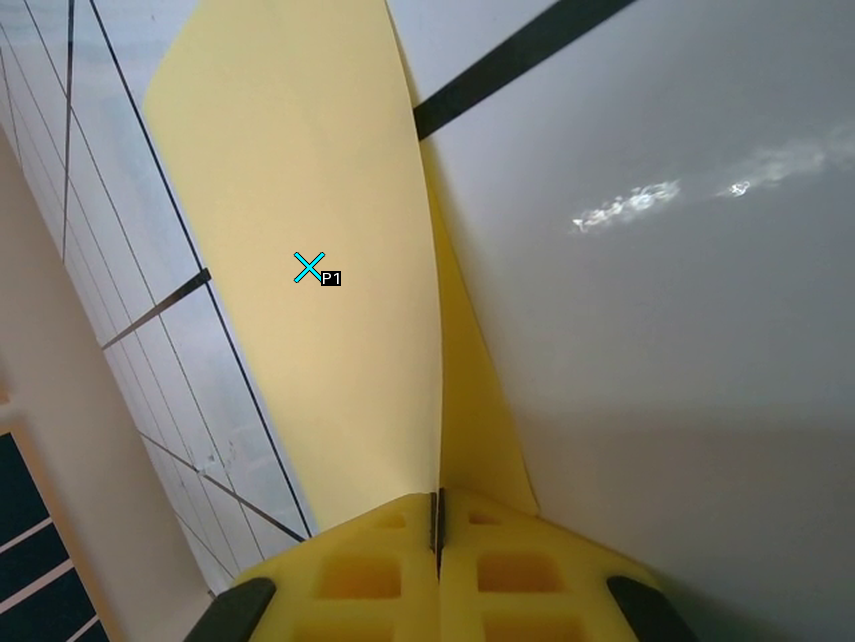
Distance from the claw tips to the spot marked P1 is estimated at 5.5 centimetres.
